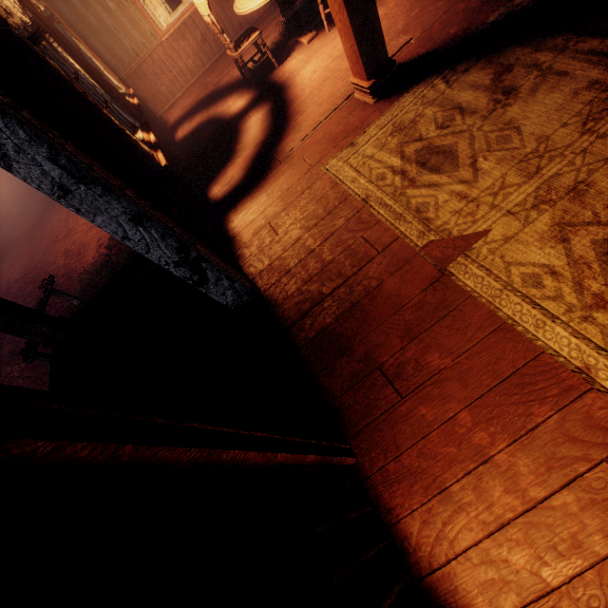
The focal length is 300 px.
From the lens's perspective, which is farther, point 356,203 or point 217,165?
point 217,165

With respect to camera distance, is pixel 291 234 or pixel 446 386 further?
pixel 291 234

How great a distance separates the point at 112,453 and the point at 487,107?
330 cm

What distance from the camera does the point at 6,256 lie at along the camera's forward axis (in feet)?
38.1

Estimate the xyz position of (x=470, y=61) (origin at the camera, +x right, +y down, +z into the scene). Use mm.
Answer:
(1540, -2242, 2809)

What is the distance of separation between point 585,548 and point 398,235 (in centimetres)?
200

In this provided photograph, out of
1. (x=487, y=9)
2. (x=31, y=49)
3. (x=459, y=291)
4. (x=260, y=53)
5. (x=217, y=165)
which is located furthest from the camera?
(x=260, y=53)

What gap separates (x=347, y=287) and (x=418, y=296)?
1.84 ft

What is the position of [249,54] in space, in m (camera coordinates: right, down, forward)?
(-1.02, -4.64, 5.66)

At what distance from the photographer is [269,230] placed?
323cm

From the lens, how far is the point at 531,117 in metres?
2.28

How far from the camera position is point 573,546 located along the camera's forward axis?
4.36 ft

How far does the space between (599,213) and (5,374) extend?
10.5 metres

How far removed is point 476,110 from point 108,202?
9.52ft

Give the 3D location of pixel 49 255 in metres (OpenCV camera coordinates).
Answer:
(-7.77, -1.49, 9.29)

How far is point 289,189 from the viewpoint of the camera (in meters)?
3.36

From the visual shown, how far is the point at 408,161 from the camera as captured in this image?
2.68 m

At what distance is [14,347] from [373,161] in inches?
374

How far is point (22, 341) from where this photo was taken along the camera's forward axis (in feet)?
24.7

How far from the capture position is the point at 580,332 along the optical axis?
1.61 m

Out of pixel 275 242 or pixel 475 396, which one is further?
pixel 275 242

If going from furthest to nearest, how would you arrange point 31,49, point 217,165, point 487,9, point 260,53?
point 260,53
point 217,165
point 487,9
point 31,49

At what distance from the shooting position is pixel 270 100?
448cm
